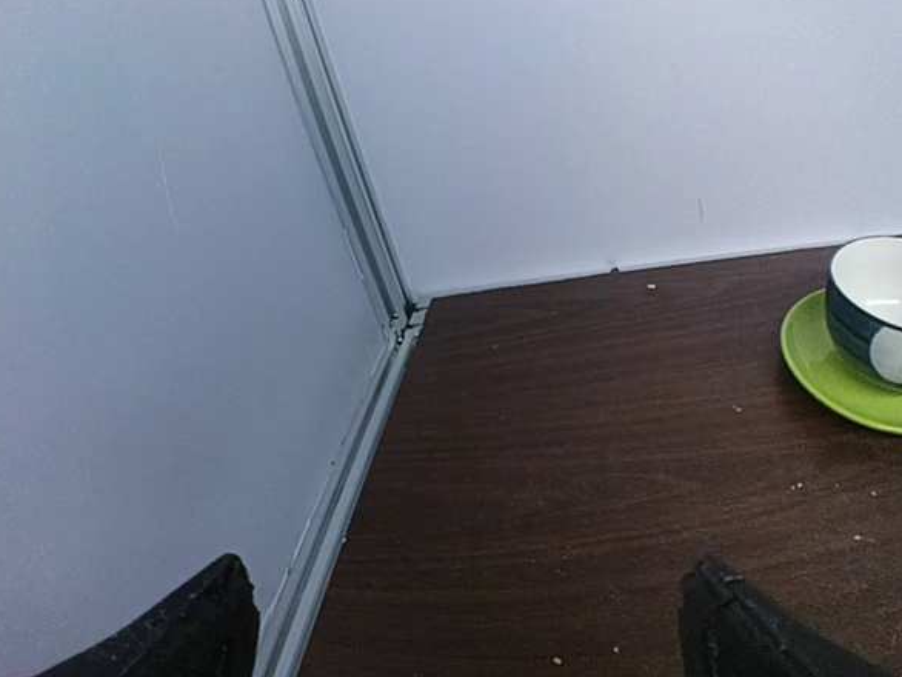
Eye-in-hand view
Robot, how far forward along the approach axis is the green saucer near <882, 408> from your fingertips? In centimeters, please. Estimated 13.3 centimeters.
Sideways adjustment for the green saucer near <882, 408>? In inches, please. Should be 9.7 inches right.
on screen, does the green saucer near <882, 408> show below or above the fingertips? In the shot, the green saucer near <882, 408> is above the fingertips.
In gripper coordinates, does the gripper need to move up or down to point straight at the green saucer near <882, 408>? Go down.
